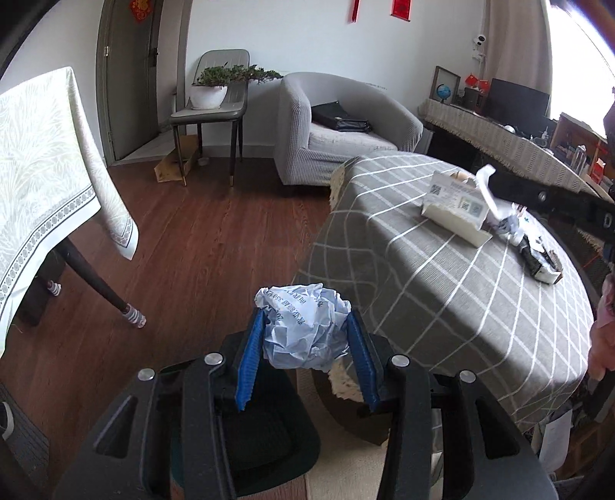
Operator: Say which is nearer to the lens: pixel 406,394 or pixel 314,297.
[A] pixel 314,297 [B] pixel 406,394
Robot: B
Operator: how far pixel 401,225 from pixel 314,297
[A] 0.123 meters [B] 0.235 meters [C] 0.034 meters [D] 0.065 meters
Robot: A
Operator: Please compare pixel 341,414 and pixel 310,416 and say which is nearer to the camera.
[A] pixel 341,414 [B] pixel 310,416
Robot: A
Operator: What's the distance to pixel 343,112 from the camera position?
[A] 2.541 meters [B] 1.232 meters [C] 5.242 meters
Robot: B
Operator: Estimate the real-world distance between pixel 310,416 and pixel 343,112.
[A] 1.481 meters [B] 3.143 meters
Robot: A
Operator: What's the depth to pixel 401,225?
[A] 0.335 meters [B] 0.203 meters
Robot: B
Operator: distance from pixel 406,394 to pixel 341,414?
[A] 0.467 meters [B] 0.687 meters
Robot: A
